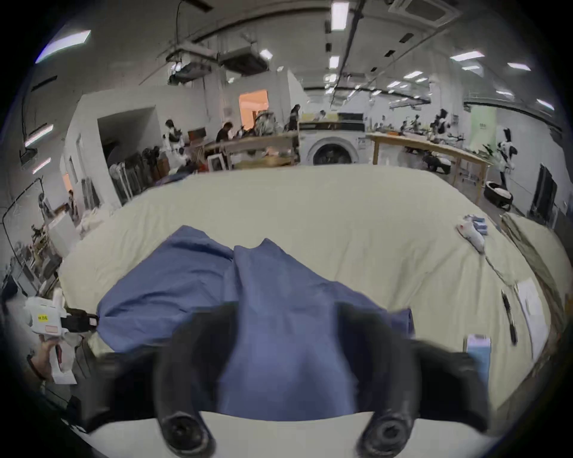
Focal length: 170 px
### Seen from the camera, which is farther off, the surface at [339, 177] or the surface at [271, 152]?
surface at [271, 152]

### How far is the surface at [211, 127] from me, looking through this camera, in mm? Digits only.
5096

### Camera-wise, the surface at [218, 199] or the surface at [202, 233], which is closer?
surface at [202, 233]

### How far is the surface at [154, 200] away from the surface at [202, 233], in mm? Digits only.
629

